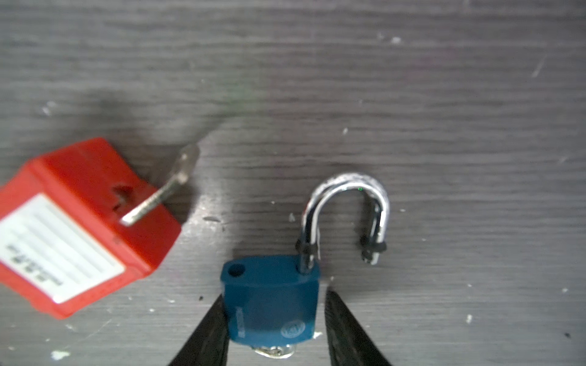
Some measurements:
Query: If this camera image were flipped horizontally twice, which side of the red padlock near column 78, row 247 would the blue padlock near column 271, row 285 be on: right or left?
Result: right
Query: If the arm adds an item to the left end of the row formed by the blue padlock near column 271, row 285 and the red padlock near column 78, row 247, which one does it go next to, the red padlock near column 78, row 247 or the blue padlock near column 271, row 285?
Result: the red padlock
